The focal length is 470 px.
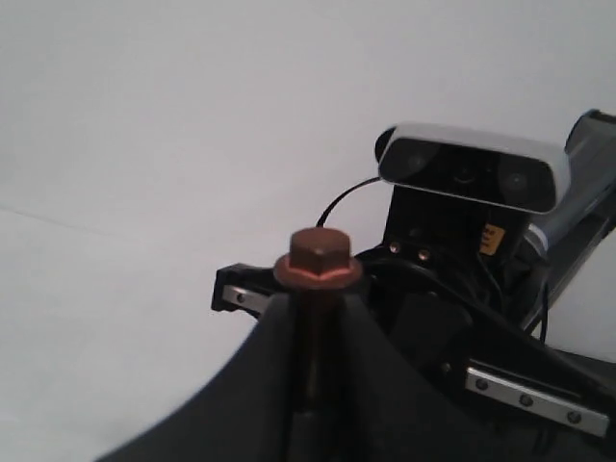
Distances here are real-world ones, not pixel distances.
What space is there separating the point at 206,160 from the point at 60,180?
0.211 metres

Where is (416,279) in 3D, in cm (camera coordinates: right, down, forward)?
(4.6, 2.9, 20.2)

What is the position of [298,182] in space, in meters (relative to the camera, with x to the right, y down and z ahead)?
(-0.013, -0.037, 0.626)

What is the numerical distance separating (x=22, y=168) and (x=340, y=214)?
44.0 centimetres

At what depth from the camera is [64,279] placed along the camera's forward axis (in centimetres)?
60.3

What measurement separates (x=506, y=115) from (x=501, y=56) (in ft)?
0.221

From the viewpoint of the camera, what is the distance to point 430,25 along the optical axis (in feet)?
1.766

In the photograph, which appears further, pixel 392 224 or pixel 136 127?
pixel 136 127

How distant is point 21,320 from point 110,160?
0.740 feet

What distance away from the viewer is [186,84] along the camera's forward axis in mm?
593

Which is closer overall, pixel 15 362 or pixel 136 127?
pixel 15 362

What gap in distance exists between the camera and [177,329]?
0.566 meters

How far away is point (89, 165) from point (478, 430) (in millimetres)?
669

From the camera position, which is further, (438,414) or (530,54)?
(530,54)

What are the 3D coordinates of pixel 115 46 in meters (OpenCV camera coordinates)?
(-0.235, -0.200, 0.585)

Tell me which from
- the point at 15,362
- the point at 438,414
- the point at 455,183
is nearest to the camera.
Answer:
the point at 438,414

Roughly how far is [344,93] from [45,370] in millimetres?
438

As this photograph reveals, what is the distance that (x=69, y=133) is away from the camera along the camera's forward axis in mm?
635

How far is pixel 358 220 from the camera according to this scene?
0.641 m

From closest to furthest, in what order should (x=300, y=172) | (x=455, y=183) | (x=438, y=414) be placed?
(x=438, y=414)
(x=455, y=183)
(x=300, y=172)

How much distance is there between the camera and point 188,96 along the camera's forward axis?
0.598 metres

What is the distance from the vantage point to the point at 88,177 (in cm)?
65.4

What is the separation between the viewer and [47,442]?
16.17 inches
